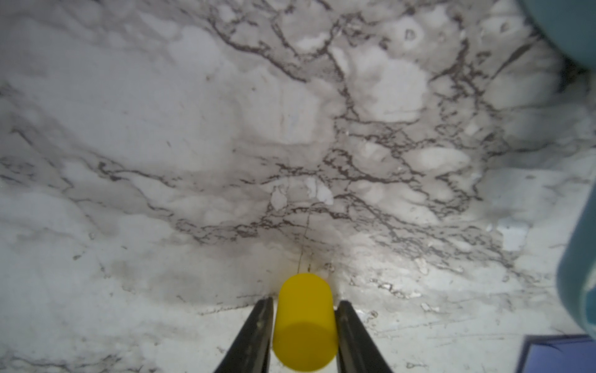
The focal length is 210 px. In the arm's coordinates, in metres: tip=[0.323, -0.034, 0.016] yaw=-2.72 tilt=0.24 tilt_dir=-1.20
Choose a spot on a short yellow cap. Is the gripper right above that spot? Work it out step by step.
Short yellow cap: at (304, 322)
Spot straight below the gripper: (301, 308)
Offset right in the image ≈ 0.001 m
Offset up in the image ≈ 0.008 m (as if seen from straight overhead; perspective puts the point's pixel below the landing spot)
Image right, in the arm's axes = (cos(yaw), sin(yaw)) = (cos(-2.72), sin(-2.72)) = (-0.912, -0.409)
Image up, in the arm's axes = (-sin(yaw), cos(yaw)) = (0.409, -0.912)
Move = offset right × image right + offset up × image up = 0.001 × (-0.912, -0.409) + 0.008 × (0.409, -0.912) = (0.002, -0.008) m
Goal = tip + move = (0.323, -0.034) + (0.002, -0.008) = (0.325, -0.042) m
Length of the move = √(0.002² + (-0.008)²) = 0.008 m
Lined up (within 0.02 m)? 0.008 < 0.02, so yes
